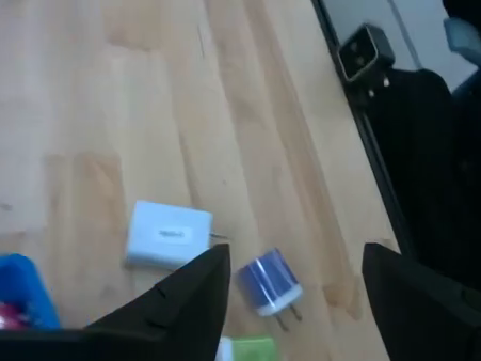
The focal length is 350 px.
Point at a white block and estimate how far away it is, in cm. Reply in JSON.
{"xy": [169, 236], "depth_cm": 20.2}
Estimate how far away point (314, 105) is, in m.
0.334
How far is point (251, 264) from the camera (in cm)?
22.0
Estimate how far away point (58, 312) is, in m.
0.183
